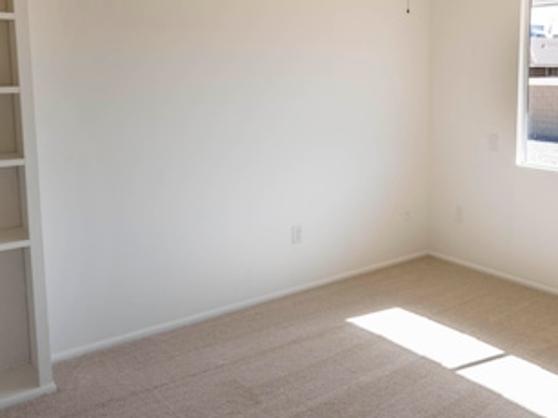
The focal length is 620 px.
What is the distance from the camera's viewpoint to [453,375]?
3.13 metres

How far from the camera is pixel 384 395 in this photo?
2996mm

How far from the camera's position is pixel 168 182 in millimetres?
3775

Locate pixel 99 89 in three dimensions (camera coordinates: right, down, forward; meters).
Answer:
(-0.93, -0.64, 3.47)

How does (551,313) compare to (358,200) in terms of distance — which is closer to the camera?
(551,313)

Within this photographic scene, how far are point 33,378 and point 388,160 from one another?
2666 mm

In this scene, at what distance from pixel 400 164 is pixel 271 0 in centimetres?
164

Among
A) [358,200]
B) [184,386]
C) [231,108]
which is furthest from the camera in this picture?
[358,200]

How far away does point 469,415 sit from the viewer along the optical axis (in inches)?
109

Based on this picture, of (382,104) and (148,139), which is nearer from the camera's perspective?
(148,139)

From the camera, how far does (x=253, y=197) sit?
4103mm

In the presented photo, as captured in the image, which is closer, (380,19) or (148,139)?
(148,139)

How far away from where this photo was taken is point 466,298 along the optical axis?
4.07m

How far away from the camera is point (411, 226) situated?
494 cm

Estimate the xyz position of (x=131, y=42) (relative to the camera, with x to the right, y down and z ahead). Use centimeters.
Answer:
(-79, -92, 351)

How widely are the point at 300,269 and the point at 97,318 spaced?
133cm

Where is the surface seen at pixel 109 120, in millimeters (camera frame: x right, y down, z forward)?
(-890, -487, 3538)

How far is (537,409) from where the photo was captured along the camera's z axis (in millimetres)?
2752

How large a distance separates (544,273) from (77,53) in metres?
3.21

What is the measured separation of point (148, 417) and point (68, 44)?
1.87 m

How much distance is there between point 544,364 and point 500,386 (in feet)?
1.12

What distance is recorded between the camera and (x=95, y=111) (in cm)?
349

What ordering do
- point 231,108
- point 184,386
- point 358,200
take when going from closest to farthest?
point 184,386, point 231,108, point 358,200
